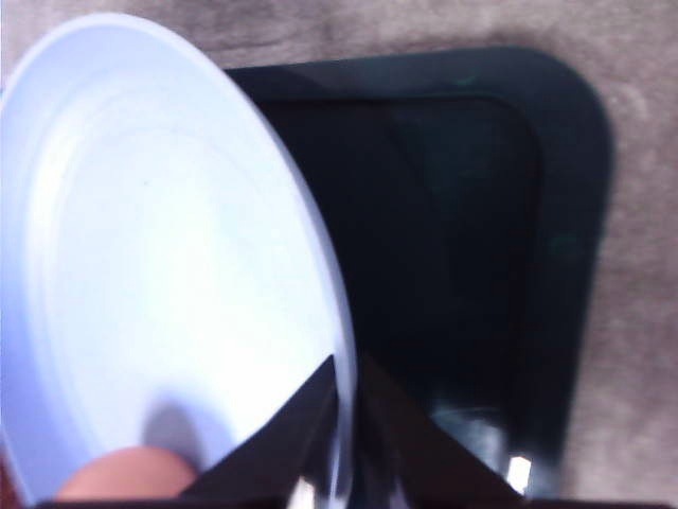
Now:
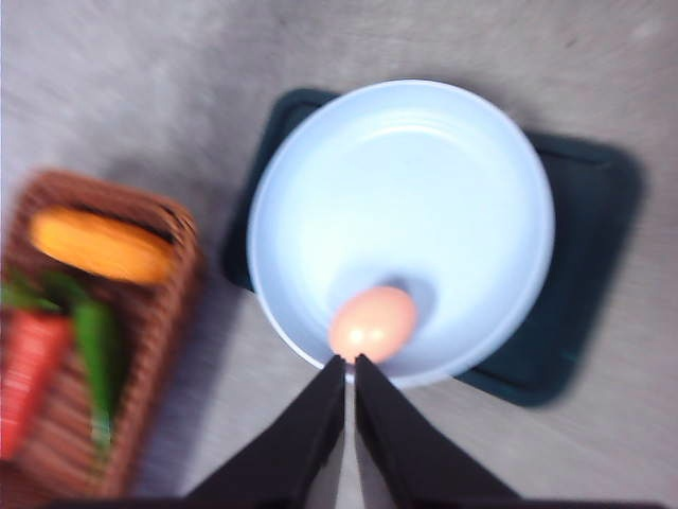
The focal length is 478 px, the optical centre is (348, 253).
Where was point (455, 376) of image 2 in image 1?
out of view
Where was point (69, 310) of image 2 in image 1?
out of view
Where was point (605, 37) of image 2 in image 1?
out of view
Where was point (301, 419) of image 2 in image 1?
on the gripper
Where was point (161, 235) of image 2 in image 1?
out of view
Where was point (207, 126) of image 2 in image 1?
out of view
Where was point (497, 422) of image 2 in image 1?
out of view
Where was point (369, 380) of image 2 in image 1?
on the gripper
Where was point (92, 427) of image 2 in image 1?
out of view
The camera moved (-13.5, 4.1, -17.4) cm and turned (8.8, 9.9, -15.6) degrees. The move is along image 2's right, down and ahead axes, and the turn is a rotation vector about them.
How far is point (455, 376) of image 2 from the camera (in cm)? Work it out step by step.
Match in image 1: out of view, so can't triangulate
Estimated depth ≈ 30.1 cm
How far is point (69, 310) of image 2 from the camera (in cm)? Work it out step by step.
Match in image 1: out of view, so can't triangulate
Estimated depth ≈ 40.4 cm
